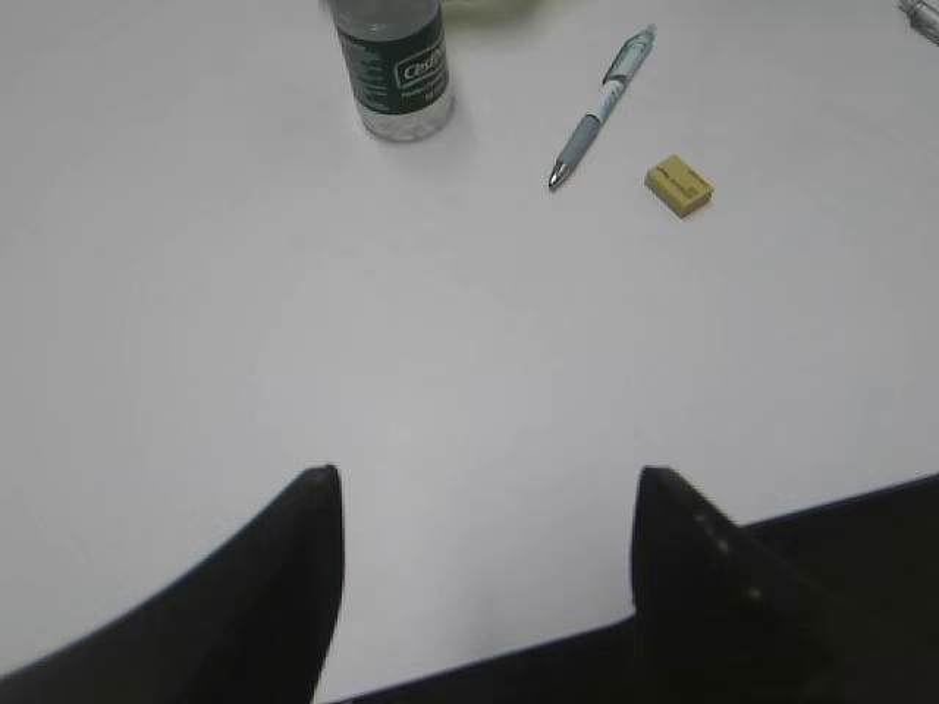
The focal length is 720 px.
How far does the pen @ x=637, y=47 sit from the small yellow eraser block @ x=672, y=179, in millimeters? The distance is about 108 mm.
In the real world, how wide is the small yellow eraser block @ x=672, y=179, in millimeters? That'd be about 23 mm.
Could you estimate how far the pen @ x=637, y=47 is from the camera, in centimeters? I'd estimate 45.7 cm.
